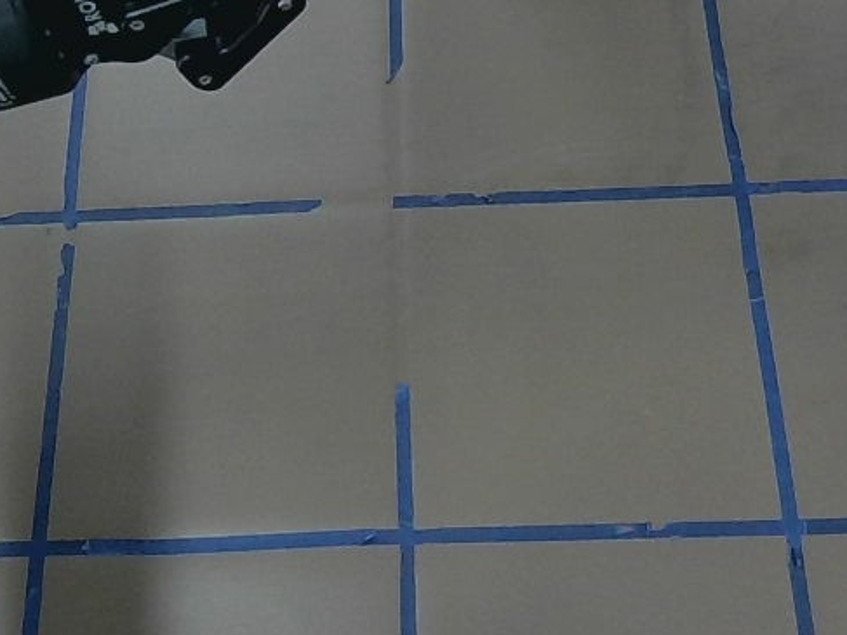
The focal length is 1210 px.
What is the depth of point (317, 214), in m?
0.88
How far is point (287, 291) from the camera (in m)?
0.86
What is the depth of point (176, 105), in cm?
93.0
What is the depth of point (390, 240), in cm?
87.0
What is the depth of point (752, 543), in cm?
76.9
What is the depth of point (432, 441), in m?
0.81
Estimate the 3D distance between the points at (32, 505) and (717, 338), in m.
0.47
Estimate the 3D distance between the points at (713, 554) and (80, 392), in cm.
43.3
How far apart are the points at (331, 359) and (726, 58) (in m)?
0.38
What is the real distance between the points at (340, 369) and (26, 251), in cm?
24.9
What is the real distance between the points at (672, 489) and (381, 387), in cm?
20.2
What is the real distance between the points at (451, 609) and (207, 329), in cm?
25.2
